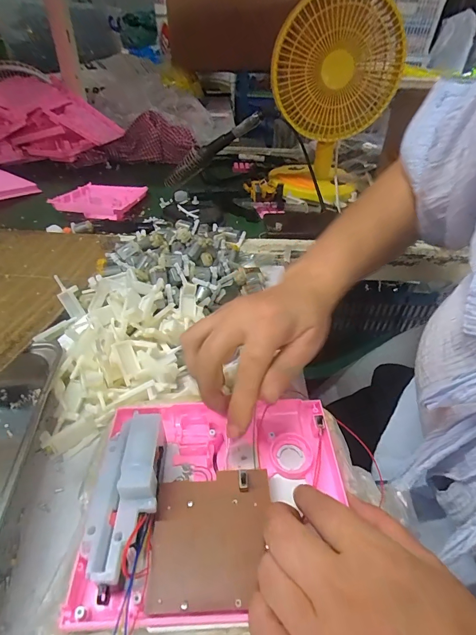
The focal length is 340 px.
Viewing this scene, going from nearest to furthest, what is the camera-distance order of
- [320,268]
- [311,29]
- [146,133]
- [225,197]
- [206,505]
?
[206,505]
[320,268]
[311,29]
[225,197]
[146,133]

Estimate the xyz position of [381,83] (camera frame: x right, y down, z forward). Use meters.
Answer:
(0.252, -0.412, 0.604)

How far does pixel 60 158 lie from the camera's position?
786mm

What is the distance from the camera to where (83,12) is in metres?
1.501

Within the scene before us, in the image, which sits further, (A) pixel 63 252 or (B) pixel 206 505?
(A) pixel 63 252

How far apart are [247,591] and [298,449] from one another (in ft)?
0.316

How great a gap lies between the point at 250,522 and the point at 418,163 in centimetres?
34.0

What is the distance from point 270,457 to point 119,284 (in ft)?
0.774

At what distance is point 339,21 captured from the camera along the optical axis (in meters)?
0.545

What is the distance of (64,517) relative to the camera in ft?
0.812

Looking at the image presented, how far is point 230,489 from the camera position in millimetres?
227

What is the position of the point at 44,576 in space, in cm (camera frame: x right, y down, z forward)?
(-12.5, 16.7, 22.2)

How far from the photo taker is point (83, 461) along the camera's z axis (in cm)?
27.8

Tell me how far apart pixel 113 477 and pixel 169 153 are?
33.02 inches

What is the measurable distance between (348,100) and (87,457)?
68.3cm

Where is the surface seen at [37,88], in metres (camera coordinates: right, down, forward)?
(-0.496, -0.564, 0.847)

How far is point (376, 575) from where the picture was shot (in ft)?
0.487

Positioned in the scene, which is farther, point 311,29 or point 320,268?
point 311,29

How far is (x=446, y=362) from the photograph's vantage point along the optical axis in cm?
22.6

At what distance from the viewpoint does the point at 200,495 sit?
22.4cm

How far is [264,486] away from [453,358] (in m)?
0.149

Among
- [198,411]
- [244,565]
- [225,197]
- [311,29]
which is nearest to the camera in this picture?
[244,565]

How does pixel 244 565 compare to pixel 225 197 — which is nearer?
pixel 244 565
